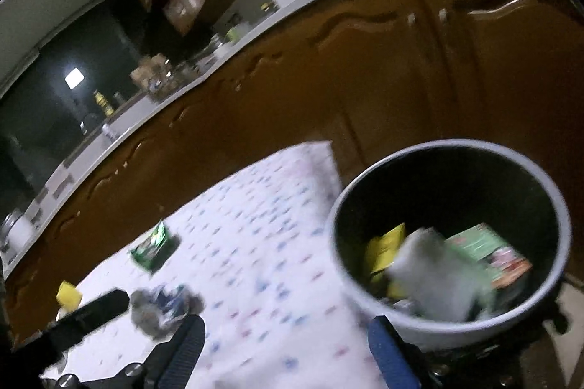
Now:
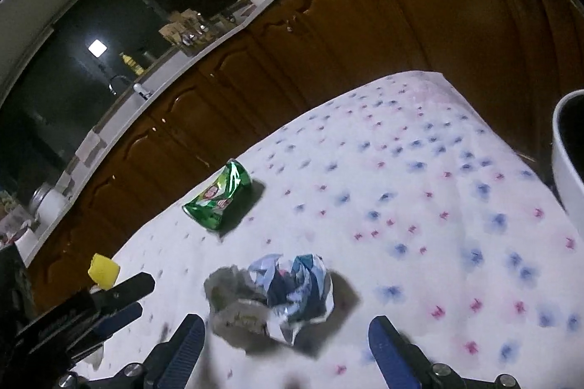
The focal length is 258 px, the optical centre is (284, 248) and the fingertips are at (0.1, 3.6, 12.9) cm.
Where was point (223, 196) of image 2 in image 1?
[154, 246]
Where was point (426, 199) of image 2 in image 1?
[252, 253]
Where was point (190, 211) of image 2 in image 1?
[133, 255]
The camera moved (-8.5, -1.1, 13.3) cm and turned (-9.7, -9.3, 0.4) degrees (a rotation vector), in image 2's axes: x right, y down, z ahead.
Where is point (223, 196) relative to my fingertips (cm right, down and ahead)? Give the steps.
In image 1: (154, 246)
Lens distortion: too large to triangulate
Depth ≈ 28.0 cm
Right of the camera ≈ -6.8 cm
Down from the camera ≈ -5.9 cm
From the fingertips = (right, down, depth) - fingertips = (-6.8, -5.9, 28.0) - (0.1, 3.6, 12.9) = (-6.9, -9.5, 15.1) cm
Between the fingers? no
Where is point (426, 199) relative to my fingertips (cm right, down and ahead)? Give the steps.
In image 1: (252, 253)
Lens distortion: too large to triangulate
Depth ≈ 15.2 cm
Right of the camera ≈ 9.5 cm
Down from the camera ≈ -3.3 cm
From the fingertips = (right, down, depth) - fingertips = (9.5, -3.3, 15.2) - (0.1, 3.6, 12.9) = (9.4, -6.9, 2.3) cm
Between the fingers? no
